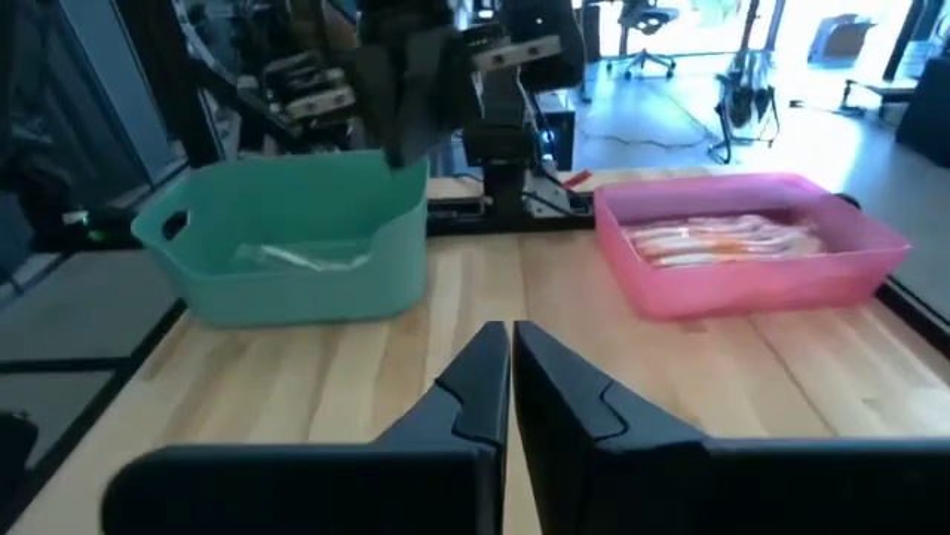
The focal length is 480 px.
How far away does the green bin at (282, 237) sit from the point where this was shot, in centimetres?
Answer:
60.8 centimetres.
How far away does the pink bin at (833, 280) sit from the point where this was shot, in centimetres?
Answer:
44.9 centimetres.
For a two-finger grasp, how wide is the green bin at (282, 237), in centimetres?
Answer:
25.0 centimetres.
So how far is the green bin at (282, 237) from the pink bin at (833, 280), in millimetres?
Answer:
602 millimetres.
